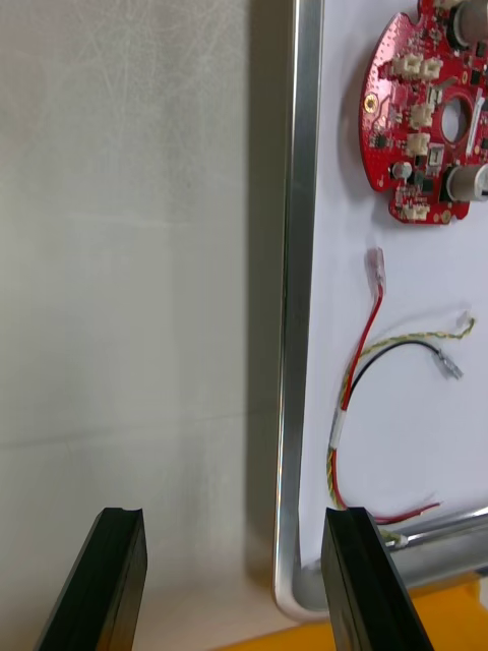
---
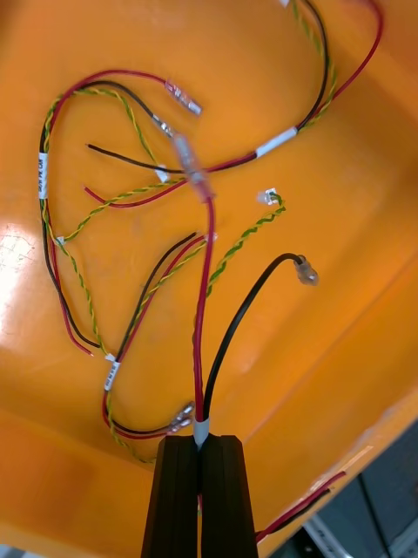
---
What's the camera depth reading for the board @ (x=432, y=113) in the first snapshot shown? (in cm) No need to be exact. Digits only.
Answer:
18
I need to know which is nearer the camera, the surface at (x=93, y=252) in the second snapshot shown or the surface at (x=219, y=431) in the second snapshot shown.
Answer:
surface at (x=93, y=252) in the second snapshot shown
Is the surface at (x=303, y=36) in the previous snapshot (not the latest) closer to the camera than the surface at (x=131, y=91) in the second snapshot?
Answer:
yes
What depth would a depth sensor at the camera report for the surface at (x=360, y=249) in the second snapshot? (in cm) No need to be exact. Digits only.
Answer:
22
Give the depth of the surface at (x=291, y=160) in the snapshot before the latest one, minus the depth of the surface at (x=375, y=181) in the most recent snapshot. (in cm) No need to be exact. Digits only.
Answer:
-4
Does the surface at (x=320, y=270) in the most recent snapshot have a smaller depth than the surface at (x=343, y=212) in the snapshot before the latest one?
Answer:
no
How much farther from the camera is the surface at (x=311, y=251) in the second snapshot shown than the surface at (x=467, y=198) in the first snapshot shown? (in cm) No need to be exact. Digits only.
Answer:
3
